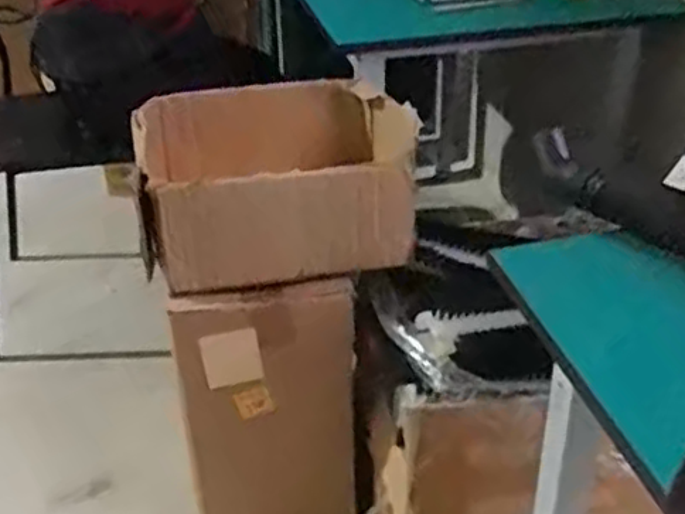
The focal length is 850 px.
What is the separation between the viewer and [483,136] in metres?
2.659

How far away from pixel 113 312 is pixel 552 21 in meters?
1.247

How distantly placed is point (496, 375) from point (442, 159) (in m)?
1.677

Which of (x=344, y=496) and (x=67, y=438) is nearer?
(x=344, y=496)

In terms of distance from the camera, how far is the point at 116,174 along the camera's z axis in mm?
2473

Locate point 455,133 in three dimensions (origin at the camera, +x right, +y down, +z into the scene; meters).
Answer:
(0.344, -0.376, 2.598)

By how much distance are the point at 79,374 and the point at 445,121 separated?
128.9cm

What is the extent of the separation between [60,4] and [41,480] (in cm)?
98.0

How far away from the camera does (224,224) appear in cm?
113.8

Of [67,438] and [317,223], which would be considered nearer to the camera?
[317,223]

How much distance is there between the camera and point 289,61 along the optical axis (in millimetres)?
2297

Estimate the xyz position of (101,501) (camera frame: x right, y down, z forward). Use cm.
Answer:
(-44.3, 44.9, 156.1)

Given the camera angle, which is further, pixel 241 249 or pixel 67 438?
pixel 67 438

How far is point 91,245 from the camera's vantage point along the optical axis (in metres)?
2.537

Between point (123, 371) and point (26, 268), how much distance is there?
54.8 cm

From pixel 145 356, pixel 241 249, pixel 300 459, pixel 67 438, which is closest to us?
pixel 241 249

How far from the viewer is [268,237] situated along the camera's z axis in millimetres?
1156

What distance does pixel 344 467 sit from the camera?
4.595ft

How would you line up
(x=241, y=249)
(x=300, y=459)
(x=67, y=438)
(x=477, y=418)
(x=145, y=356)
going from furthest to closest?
(x=145, y=356) → (x=67, y=438) → (x=300, y=459) → (x=241, y=249) → (x=477, y=418)

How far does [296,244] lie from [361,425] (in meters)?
0.355

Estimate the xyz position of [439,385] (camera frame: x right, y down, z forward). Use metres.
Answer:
(0.122, 0.162, 1.067)

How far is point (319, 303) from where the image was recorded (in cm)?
122.2

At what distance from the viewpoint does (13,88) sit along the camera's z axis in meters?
1.934
